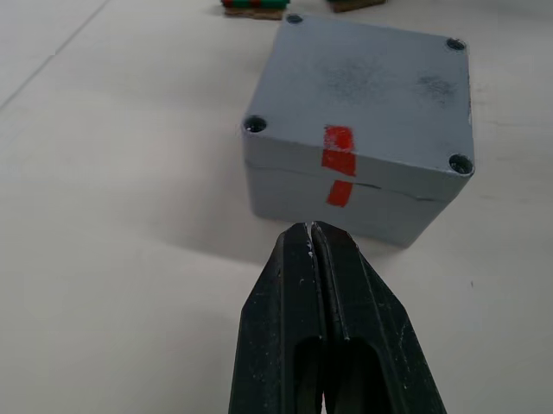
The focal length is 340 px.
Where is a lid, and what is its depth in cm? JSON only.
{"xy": [372, 85], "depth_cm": 13.3}
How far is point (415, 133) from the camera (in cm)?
11.9
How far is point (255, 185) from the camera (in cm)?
14.4
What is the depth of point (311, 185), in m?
0.134
